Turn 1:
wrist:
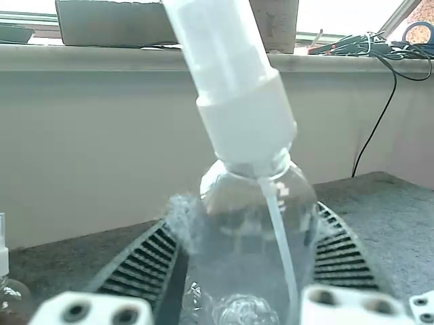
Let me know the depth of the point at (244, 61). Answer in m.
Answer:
Roughly 0.089 m from the viewpoint.
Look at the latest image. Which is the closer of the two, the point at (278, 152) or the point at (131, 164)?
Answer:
That would be the point at (278, 152).
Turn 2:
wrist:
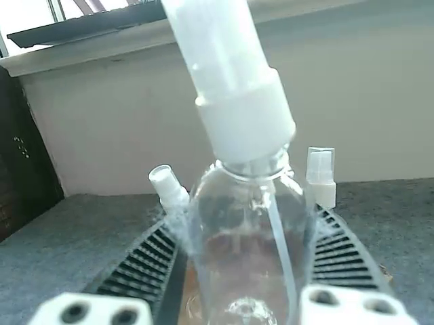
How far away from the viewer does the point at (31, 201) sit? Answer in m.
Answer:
The depth is 0.540 m.
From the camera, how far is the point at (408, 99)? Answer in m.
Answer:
Estimated at 0.381 m.
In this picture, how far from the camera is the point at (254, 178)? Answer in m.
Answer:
0.097 m.
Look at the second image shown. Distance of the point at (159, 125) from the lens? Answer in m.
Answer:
About 0.487 m from the camera.
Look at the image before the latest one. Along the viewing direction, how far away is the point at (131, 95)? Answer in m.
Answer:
About 0.430 m.
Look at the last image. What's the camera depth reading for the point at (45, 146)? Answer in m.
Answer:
0.565 m or so.
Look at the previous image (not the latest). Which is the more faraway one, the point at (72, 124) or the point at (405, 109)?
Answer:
Probably the point at (405, 109).
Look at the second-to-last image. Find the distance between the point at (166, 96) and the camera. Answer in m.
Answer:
0.452 m.
